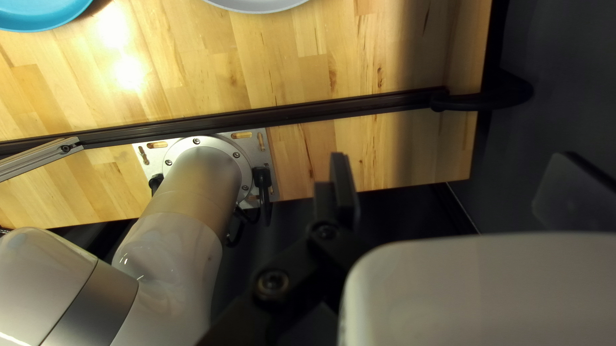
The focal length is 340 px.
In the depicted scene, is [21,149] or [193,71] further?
[21,149]

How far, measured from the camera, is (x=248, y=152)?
1.568ft

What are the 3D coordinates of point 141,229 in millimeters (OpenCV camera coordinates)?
(-160, 57, 332)

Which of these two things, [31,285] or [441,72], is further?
[441,72]

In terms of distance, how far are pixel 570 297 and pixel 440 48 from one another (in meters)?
0.400

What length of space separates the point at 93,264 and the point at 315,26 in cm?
32.4

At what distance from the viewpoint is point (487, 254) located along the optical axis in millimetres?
74

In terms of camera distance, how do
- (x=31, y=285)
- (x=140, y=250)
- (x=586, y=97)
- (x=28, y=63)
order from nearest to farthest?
(x=31, y=285) → (x=140, y=250) → (x=586, y=97) → (x=28, y=63)

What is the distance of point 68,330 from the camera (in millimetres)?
215

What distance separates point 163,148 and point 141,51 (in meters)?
0.129

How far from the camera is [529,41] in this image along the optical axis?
45.3 centimetres

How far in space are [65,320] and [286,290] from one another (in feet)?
0.663

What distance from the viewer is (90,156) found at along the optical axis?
485 millimetres

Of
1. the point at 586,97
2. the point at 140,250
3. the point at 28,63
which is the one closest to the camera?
the point at 140,250

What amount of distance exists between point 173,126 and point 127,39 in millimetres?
114

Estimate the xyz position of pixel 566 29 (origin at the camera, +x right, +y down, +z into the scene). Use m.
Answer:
(0.307, -0.167, 0.399)

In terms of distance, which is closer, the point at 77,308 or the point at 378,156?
the point at 77,308

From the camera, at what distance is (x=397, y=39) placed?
40.4 cm

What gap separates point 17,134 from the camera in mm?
466

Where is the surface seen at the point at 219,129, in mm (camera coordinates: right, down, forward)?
(-115, -56, 456)

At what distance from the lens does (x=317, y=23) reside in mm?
394

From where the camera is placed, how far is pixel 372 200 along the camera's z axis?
63.7 centimetres

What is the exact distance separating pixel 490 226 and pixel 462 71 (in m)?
0.326
